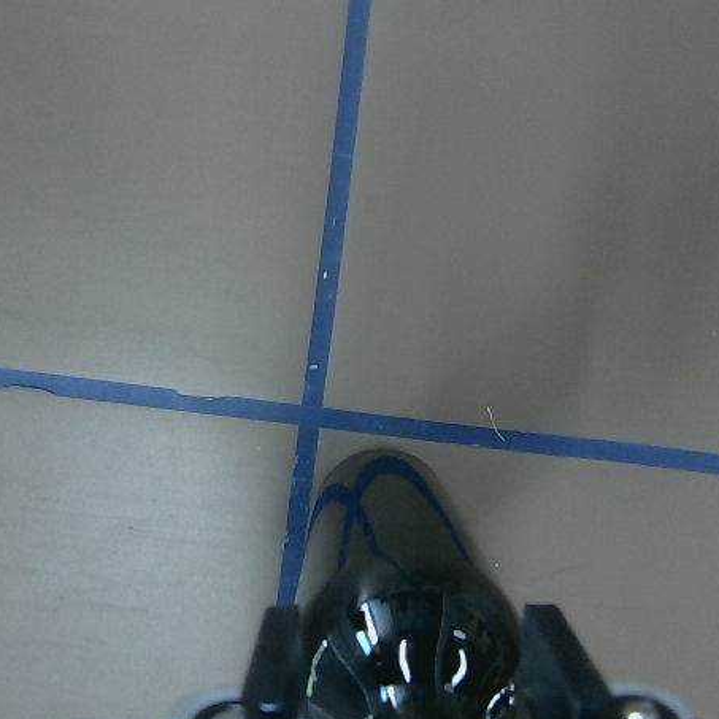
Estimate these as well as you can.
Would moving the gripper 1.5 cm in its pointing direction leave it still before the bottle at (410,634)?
Yes.
